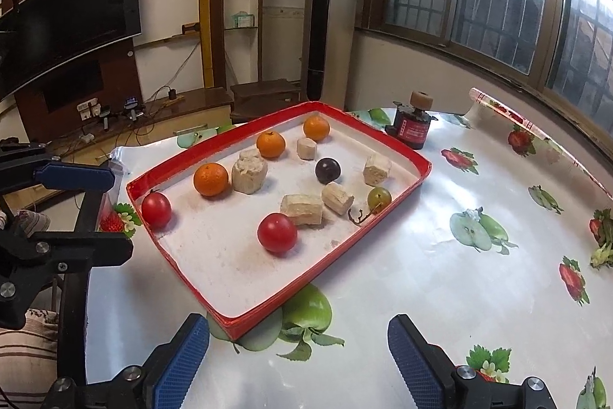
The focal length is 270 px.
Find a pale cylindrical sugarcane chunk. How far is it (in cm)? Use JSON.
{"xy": [335, 198], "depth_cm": 25.2}
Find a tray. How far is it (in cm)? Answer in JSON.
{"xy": [210, 244], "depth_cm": 23.2}
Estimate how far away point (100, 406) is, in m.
0.06
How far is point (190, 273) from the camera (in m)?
0.21
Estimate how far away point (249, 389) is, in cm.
15.8
